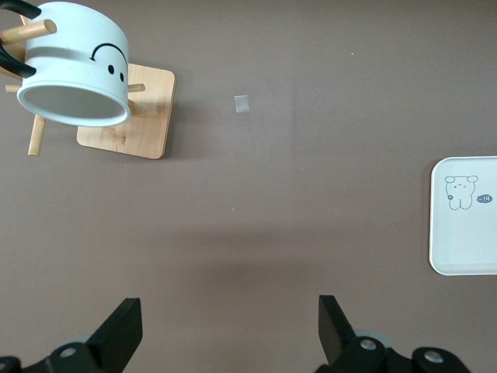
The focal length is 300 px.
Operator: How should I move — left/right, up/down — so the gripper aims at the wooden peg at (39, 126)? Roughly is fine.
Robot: Left by 22 centimeters, up by 12 centimeters
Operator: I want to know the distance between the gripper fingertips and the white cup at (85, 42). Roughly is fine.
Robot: About 26 centimeters
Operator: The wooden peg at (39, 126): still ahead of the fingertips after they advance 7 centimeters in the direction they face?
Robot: Yes
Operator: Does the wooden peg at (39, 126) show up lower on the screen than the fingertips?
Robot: No
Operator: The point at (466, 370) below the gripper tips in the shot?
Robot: Yes
